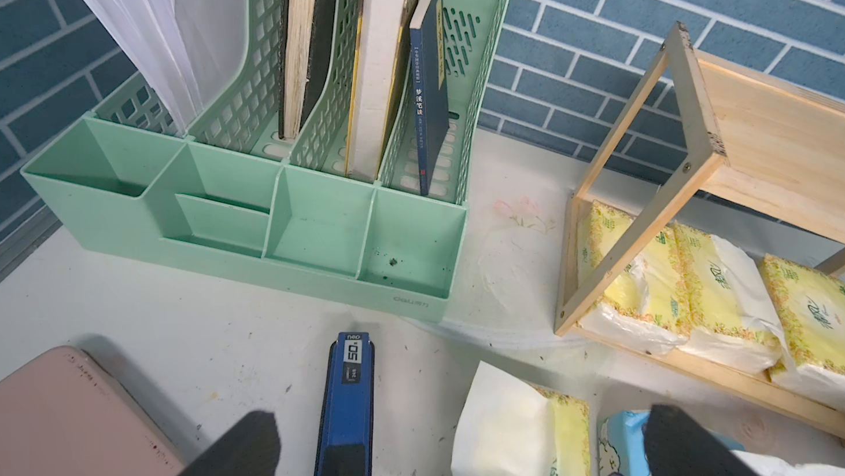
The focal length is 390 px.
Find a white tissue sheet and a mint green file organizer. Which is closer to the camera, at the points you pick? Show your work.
White tissue sheet: at (502, 456), depth ≈ 26.8 cm
Mint green file organizer: at (198, 186), depth ≈ 35.3 cm
Depths: 26.8 < 35.3
Closer: white tissue sheet
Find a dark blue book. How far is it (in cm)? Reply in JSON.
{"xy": [425, 26], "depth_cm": 34.7}
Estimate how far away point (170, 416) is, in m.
0.281
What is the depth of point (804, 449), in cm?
37.2
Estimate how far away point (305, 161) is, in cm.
38.3
